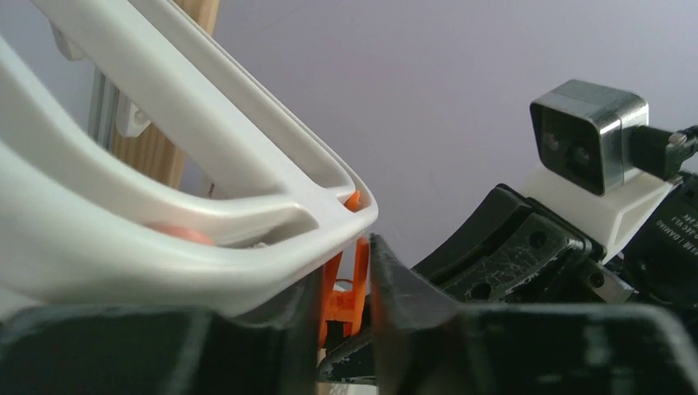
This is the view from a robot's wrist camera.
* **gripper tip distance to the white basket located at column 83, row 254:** 94 millimeters
